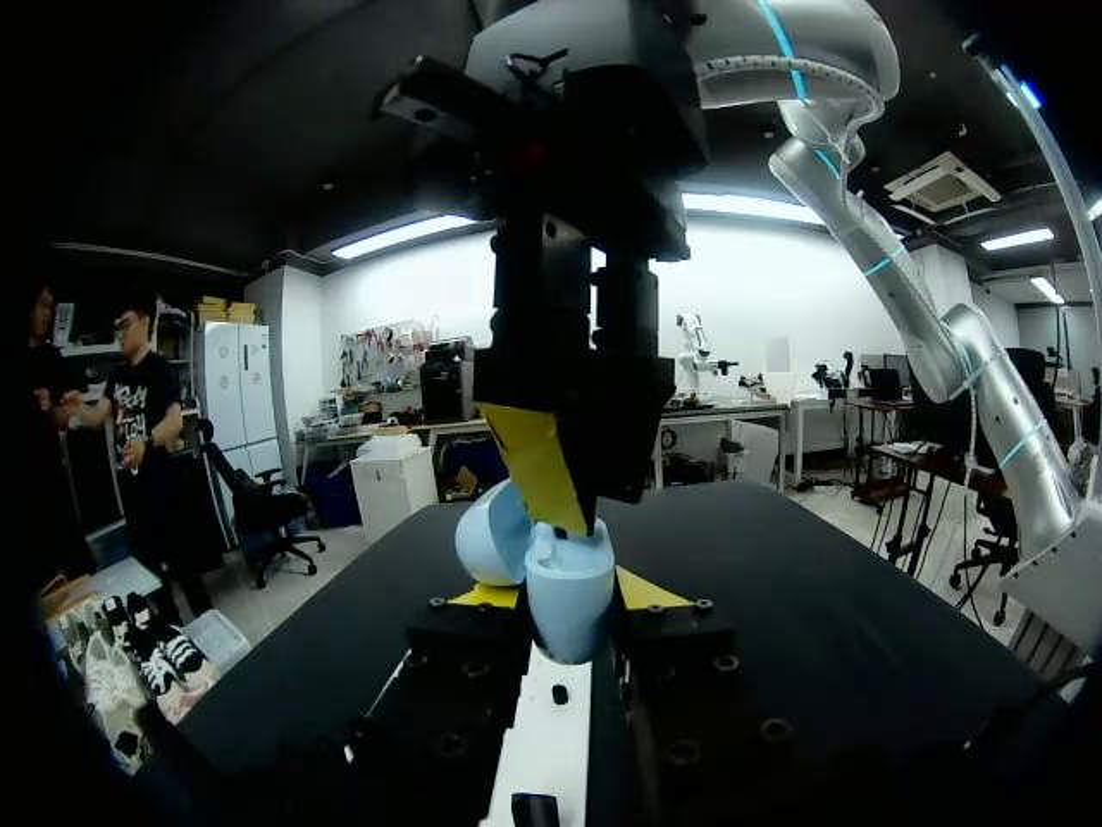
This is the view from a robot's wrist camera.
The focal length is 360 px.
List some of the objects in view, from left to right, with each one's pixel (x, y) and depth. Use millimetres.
1. tool pegboard: [381, 359]; 3141 mm
2. white cabinet: [388, 491]; 2026 mm
3. wooden desk: [727, 414]; 2196 mm
4. wooden desk: [872, 491]; 2072 mm

